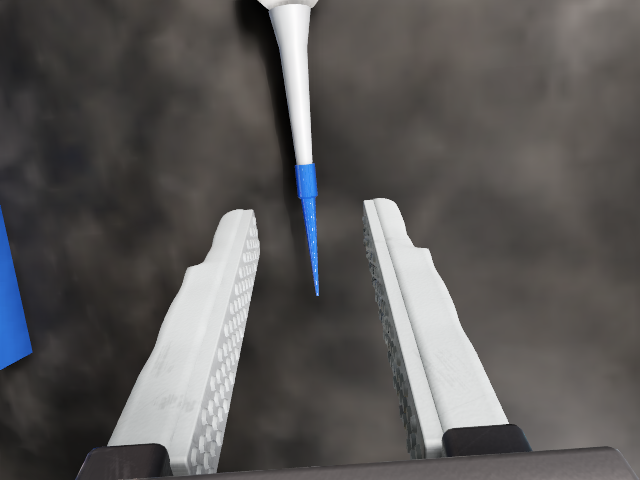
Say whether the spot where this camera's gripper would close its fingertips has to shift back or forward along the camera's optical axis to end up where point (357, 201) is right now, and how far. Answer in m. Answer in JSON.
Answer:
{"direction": "forward", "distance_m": 0.058}

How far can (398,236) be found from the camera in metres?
0.137

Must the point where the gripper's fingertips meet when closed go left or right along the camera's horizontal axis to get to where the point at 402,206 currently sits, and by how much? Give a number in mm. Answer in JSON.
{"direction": "right", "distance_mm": 41}

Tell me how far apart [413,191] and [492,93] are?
0.053 metres

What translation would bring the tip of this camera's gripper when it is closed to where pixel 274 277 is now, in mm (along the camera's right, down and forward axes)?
(-20, 24, 76)

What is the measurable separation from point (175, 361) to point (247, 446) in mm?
195

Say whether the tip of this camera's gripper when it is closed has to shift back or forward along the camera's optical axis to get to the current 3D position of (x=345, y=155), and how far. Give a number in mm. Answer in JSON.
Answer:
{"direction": "forward", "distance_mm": 55}

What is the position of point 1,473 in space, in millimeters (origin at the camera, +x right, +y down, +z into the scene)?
(-208, 152, 314)

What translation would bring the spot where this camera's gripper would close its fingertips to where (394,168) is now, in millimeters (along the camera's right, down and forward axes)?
(37, -28, 52)

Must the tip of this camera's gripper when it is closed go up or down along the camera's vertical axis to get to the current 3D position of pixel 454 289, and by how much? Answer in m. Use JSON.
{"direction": "down", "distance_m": 0.028}

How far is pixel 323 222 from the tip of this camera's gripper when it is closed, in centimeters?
6.4

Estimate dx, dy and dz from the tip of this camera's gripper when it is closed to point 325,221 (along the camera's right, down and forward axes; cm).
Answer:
(0.6, -0.4, 6.4)

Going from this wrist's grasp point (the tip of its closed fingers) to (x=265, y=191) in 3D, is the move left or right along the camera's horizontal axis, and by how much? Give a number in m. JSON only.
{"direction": "left", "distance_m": 0.023}

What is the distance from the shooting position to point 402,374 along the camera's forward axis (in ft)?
0.311

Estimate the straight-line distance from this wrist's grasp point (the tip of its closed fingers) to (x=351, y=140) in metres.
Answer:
0.069

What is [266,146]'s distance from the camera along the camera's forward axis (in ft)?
0.757

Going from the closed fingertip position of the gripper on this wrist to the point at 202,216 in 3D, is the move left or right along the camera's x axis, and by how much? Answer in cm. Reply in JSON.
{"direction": "left", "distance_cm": 5.6}

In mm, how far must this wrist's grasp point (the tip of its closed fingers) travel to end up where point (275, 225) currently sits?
72

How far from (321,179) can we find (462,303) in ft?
0.289

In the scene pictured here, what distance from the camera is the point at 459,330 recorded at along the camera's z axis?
0.322ft
